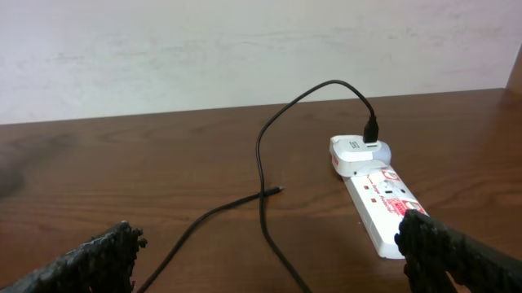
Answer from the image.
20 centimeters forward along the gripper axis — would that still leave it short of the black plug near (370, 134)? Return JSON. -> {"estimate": true}
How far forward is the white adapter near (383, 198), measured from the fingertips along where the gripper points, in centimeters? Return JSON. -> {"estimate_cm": 17.2}
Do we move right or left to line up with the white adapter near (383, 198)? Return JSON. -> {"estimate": "right"}
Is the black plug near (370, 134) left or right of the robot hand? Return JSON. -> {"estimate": "right"}
